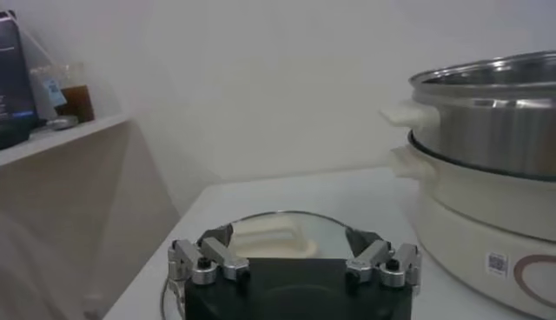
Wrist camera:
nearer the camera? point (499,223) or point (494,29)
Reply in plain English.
Closer: point (499,223)
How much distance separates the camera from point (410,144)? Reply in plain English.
Maybe 0.343 m.
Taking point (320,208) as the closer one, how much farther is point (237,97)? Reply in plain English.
0.121 m farther.
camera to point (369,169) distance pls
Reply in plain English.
Somewhere near 0.650 m.
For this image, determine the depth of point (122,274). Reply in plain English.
It's 0.874 m away.
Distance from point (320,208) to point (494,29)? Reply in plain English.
0.485 m
